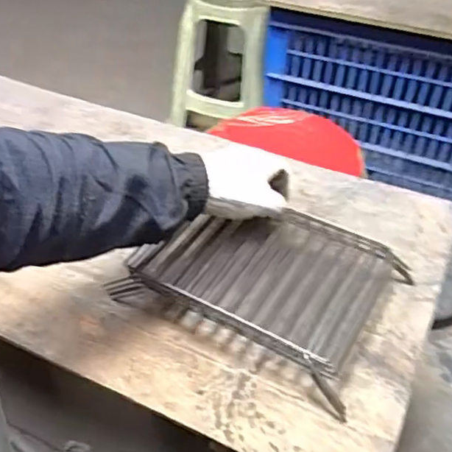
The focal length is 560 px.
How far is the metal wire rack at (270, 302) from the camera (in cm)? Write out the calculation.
Edges: (105, 283), (345, 410)
True size ≈ 31.6 cm
Apparent size = √((345 − 105)² + (410 − 283)²) = 272 px
Distance from the camera = focal length × true size / apparent size = 560 × 31.6 / 272 = 65.1 cm
